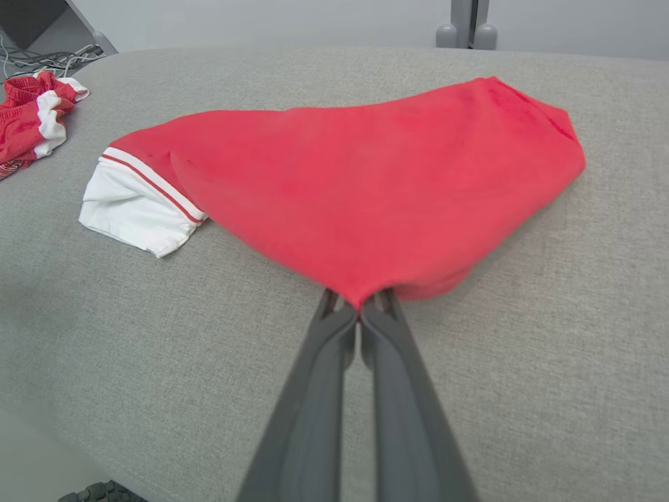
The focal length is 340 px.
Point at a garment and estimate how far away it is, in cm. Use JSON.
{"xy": [374, 194], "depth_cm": 24.7}
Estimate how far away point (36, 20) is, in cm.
157.8
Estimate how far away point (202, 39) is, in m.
0.813
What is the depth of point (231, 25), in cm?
77.5
